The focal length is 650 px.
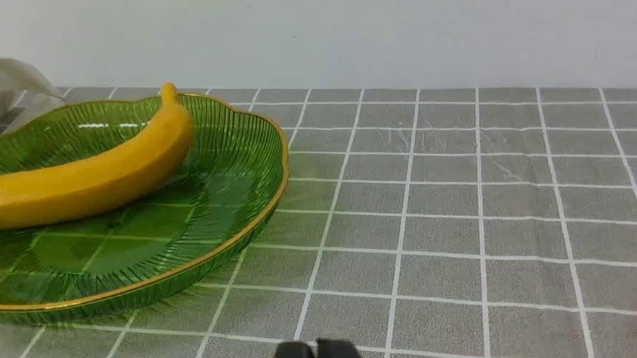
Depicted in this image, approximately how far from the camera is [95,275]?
39.1cm

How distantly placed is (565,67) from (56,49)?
0.49 meters

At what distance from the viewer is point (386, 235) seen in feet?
1.41

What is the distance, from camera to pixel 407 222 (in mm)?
443

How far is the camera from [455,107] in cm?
58.7

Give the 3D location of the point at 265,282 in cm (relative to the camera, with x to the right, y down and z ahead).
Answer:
(-3.2, 6.3, 38.9)

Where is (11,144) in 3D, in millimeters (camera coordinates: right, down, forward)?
(-229, -26, 481)

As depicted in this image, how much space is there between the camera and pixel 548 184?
47.5cm

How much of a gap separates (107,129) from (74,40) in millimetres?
193

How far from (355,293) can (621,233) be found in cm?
17.9

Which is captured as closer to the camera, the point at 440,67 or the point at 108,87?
the point at 440,67

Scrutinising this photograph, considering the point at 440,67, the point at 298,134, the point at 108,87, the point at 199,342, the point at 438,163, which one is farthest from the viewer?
the point at 108,87

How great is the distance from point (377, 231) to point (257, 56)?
27.5 centimetres

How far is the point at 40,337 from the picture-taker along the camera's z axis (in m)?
0.35

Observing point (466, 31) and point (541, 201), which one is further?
point (466, 31)

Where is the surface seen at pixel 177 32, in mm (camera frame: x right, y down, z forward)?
(-137, -142, 638)

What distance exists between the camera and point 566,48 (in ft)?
1.94

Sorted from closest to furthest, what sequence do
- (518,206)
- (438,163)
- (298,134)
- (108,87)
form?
(518,206) < (438,163) < (298,134) < (108,87)

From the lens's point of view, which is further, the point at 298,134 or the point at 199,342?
the point at 298,134

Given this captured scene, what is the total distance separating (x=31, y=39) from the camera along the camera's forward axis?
0.67m

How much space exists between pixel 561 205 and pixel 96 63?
0.47 meters

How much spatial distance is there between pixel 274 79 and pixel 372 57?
10.0 cm

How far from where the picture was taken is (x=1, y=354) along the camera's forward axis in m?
0.34
